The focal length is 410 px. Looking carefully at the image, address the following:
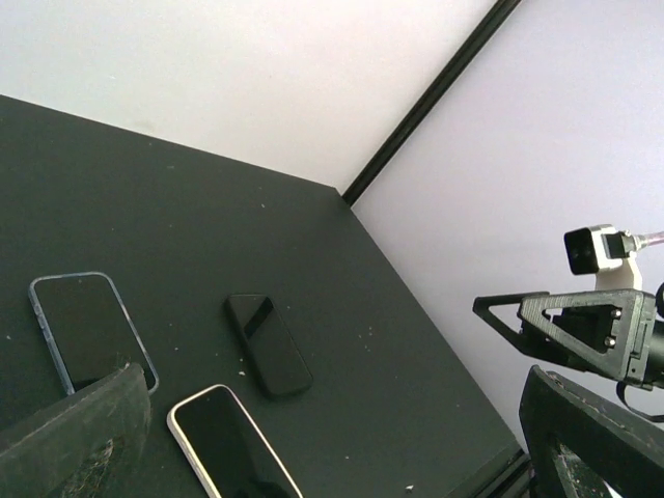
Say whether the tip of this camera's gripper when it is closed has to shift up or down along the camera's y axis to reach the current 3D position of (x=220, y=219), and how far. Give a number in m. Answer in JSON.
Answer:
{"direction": "up", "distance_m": 0.086}

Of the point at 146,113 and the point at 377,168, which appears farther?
the point at 377,168

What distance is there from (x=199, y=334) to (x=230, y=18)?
1.626 ft

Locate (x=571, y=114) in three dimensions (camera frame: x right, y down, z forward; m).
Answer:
(0.456, -0.263, 0.771)

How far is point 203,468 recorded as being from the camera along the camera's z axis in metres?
0.36

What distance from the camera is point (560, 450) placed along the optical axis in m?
0.08

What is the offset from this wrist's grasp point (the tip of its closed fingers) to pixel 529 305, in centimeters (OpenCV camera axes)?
(14.6, 0.7, 20.7)

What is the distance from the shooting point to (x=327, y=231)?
857mm

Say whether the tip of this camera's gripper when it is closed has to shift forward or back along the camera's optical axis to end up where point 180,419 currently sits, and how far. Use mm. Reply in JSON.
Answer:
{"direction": "forward", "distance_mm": 280}

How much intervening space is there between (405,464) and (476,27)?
889mm

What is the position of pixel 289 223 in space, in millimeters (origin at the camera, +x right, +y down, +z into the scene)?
(-83, -55, 788)

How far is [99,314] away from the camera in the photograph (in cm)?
40.5

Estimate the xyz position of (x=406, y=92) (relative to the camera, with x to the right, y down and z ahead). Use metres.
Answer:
(0.171, -0.371, 0.945)

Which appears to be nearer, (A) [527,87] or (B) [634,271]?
(B) [634,271]

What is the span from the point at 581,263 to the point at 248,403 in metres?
0.36

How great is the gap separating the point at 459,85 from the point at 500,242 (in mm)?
382

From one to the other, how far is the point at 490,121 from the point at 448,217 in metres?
0.22

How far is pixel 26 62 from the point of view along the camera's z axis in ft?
1.82

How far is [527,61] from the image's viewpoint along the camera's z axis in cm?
83.4

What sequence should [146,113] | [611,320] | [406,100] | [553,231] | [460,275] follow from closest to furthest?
1. [611,320]
2. [146,113]
3. [553,231]
4. [460,275]
5. [406,100]

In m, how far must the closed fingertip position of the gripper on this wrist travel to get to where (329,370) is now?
0.49

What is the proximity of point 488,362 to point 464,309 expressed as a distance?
0.388 feet

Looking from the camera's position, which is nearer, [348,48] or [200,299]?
[200,299]

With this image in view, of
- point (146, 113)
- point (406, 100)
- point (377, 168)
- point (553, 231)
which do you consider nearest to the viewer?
point (146, 113)

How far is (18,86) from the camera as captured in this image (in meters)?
0.57

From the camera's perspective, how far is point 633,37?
28.02 inches

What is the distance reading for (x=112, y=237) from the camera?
1.640 ft
